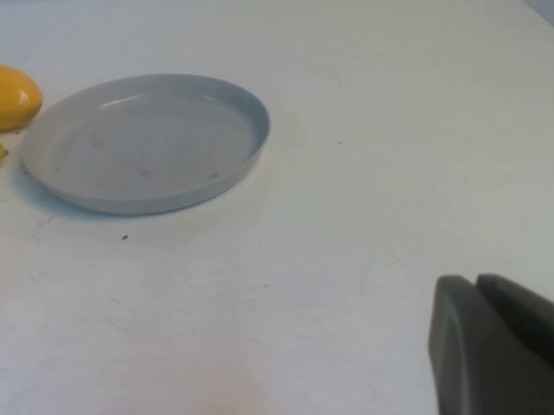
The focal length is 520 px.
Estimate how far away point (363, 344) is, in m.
0.279
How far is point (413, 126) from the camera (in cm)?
45.4
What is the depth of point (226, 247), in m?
0.335
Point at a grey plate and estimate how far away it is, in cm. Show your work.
Pixel: (148, 147)
Edge pixels: (20, 156), (267, 134)
Apparent size = √((267 − 20)² + (156 − 134)²) = 248 px
Real size ≈ 18.9 cm
Depth = focal length × real size ÷ apparent size = 520 × 18.9 ÷ 248 = 39.6 cm
